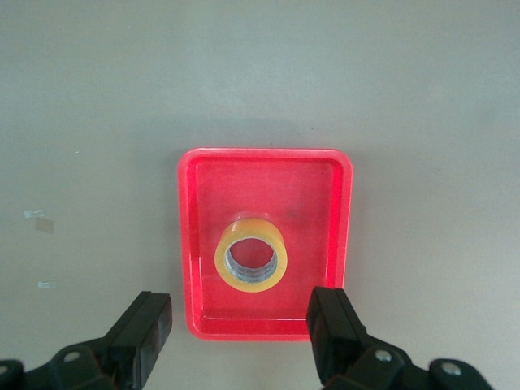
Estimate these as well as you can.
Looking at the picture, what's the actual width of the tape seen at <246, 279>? 111 millimeters
